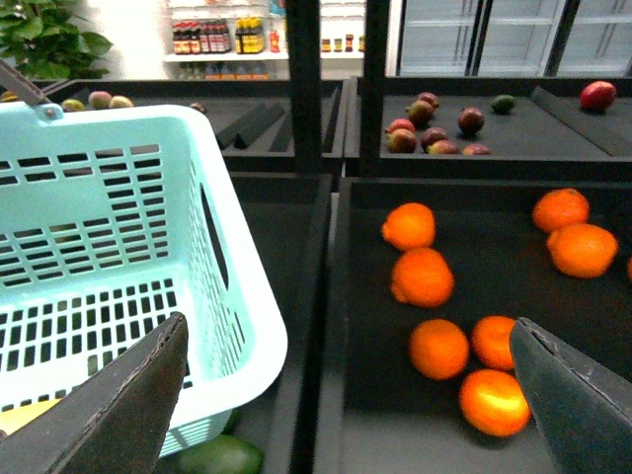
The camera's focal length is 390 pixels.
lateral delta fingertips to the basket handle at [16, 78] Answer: 233 millimetres to the left, more or less.
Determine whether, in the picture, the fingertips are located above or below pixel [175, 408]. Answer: The fingertips appear above pixel [175, 408] in the picture.
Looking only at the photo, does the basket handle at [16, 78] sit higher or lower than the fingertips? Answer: The basket handle at [16, 78] is higher in the photo.
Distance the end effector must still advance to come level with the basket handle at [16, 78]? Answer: Looks like 237 millimetres.
